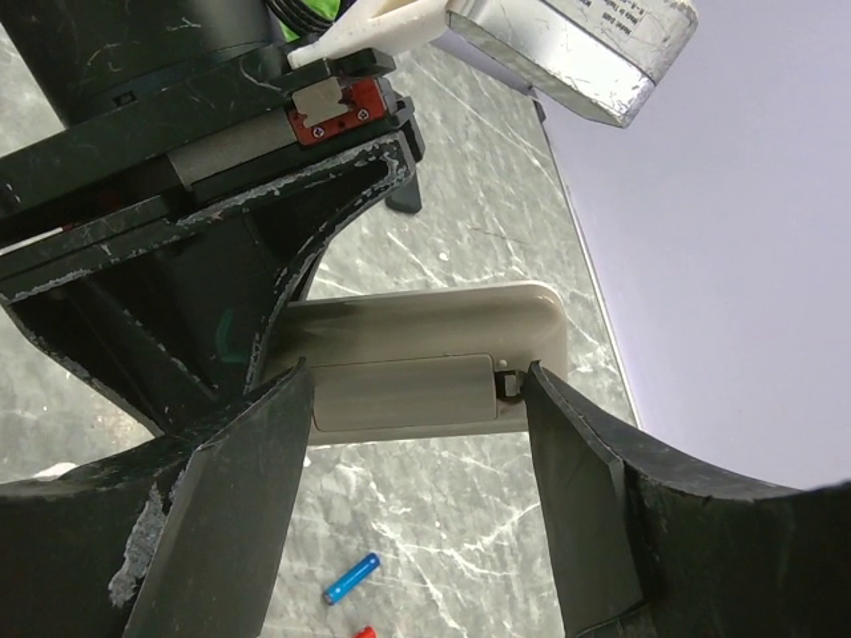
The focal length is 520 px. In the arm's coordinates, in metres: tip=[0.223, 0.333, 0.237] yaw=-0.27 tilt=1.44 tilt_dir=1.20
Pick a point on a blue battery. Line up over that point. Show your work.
Blue battery: at (367, 565)
Going straight down, the gripper lands at: (415, 381)
Error right in the image: about 0.123 m (measured parallel to the ground, though from here the point appears left of the landing spot)
Error up in the image: about -0.027 m
Image right, in the arm's axes = (cos(yaw), sin(yaw)) = (cos(-0.27), sin(-0.27)) = (0.964, -0.267)
Image up, in the arm's axes = (-sin(yaw), cos(yaw)) = (0.267, 0.964)
Move = error right * image right + error up * image up = 0.123 * (0.964, -0.267) + (-0.027) * (0.267, 0.964) = (0.111, -0.059) m
Goal = tip + move = (0.223, 0.333) + (0.111, -0.059) = (0.334, 0.274) m
Distance to move = sqrt(0.111^2 + (-0.059)^2) = 0.126 m
Lined up already (within 0.02 m)? 0.126 >= 0.02, so no
